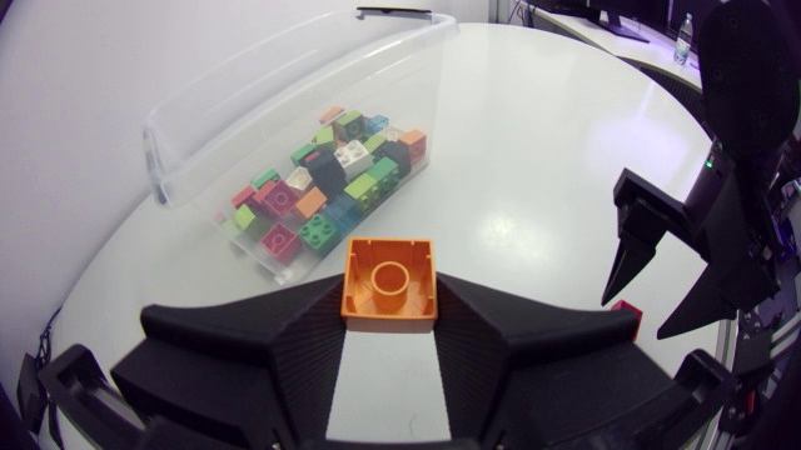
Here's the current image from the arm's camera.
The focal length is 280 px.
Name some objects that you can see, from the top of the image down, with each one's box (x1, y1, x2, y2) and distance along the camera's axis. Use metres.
clear plastic bin: [144, 9, 458, 284]; 0.175 m
green toy block: [334, 110, 365, 142]; 0.207 m
white toy block: [334, 140, 373, 181]; 0.234 m
green toy block: [367, 156, 399, 196]; 0.288 m
green toy block: [344, 172, 380, 214]; 0.276 m
red toy block: [253, 180, 299, 218]; 0.194 m
blue toy block: [324, 194, 360, 236]; 0.268 m
green toy block: [233, 205, 270, 241]; 0.180 m
green toy block: [298, 214, 340, 256]; 0.259 m
red toy block: [260, 222, 302, 265]; 0.226 m

